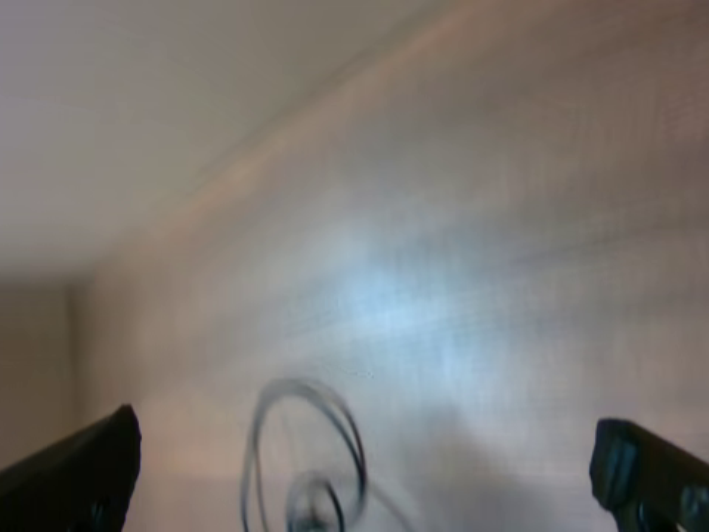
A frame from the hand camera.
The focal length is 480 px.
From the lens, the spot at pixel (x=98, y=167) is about 597mm away.
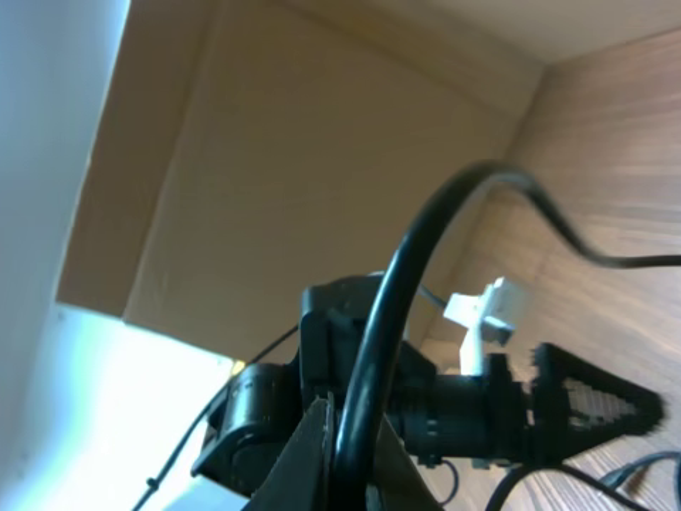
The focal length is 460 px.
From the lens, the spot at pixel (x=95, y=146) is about 818mm away.
